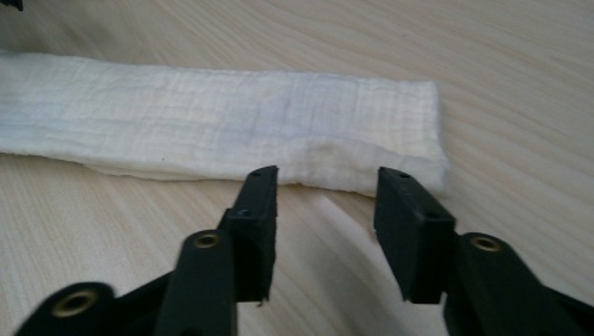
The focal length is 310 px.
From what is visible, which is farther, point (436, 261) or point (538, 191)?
point (538, 191)

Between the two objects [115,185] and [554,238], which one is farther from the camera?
[115,185]

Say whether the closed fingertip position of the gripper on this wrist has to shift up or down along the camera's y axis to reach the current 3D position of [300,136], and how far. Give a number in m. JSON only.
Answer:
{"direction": "up", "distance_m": 0.025}

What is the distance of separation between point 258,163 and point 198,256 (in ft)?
0.304

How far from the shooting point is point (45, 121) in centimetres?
18.3

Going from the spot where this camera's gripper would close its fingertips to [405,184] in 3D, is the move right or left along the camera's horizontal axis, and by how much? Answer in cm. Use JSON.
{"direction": "right", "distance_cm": 2.2}

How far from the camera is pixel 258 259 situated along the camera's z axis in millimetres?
72

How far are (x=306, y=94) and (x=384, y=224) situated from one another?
0.106m

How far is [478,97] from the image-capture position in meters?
0.167

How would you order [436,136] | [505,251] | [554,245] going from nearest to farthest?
[505,251] < [554,245] < [436,136]

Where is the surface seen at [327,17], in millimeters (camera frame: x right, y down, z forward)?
(23, -109, 218)

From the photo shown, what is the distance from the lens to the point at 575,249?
12.1 centimetres

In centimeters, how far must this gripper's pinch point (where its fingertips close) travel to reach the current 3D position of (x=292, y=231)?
3.2

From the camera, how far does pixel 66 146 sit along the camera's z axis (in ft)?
0.558

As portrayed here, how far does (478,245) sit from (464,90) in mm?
133

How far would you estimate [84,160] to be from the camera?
0.542ft

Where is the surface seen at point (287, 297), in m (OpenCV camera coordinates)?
(-0.003, 0.051, 0.121)

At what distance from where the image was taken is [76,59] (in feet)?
0.700

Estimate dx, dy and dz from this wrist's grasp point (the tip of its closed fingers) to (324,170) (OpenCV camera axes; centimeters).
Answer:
(0.4, -0.8, 3.2)

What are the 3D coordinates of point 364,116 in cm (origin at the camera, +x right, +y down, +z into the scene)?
(3.8, -2.8, 16.5)

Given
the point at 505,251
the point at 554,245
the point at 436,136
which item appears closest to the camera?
the point at 505,251

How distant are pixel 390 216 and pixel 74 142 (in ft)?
0.581

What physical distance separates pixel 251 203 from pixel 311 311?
0.064 meters

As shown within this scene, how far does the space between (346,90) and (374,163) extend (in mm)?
62

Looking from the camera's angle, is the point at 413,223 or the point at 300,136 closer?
the point at 413,223

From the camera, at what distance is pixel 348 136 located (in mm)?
158

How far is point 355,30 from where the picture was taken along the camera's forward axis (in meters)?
0.208
